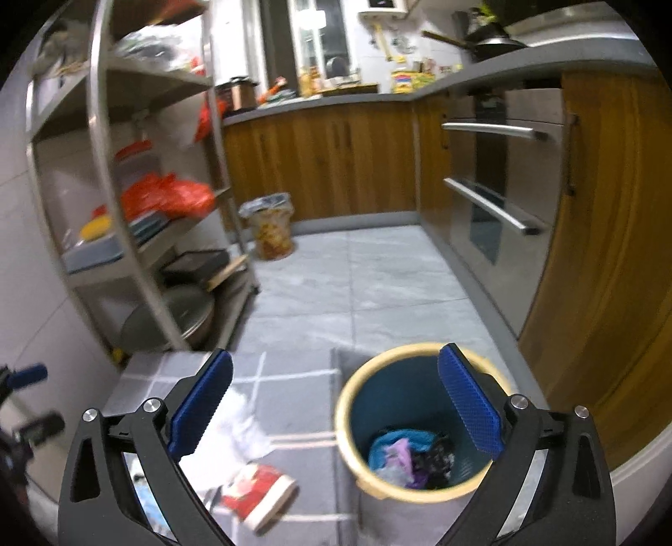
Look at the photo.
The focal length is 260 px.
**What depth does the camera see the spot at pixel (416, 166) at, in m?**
approximately 1.309 m

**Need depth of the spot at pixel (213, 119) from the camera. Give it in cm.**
approximately 69.5 cm

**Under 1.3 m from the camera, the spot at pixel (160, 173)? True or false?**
true

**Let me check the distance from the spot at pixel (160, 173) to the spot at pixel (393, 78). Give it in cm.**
approximately 144.9 cm

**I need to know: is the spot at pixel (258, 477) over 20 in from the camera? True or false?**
false

